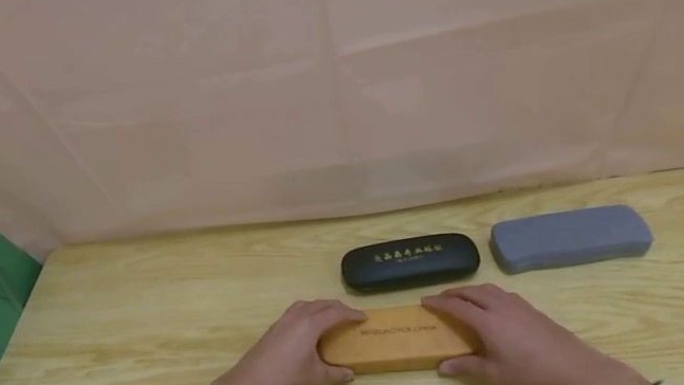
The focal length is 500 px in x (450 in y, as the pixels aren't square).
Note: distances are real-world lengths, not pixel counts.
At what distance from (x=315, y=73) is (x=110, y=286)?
0.428m

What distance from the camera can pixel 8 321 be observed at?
0.608m

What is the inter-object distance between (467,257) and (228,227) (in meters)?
0.329

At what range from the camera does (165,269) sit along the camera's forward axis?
0.663 metres

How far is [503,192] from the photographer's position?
71.0 centimetres

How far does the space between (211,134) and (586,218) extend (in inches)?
17.18

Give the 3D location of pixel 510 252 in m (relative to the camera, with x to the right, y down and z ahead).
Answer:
(0.187, 0.076, 0.578)

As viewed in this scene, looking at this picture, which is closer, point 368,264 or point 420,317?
point 420,317

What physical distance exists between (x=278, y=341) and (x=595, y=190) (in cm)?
47.9

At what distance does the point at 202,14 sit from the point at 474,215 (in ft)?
1.395

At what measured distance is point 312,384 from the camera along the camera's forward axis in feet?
1.468

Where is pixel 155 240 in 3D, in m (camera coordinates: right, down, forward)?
(-0.276, 0.079, 0.716)

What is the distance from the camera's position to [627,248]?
572mm

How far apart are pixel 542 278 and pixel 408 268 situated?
0.152m

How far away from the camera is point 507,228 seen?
60.8 cm

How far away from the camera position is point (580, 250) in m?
0.560

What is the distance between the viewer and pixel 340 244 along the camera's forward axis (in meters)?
0.658

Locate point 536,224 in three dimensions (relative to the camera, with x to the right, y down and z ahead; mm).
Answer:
(223, 42, 602)

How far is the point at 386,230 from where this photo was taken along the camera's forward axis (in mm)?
670
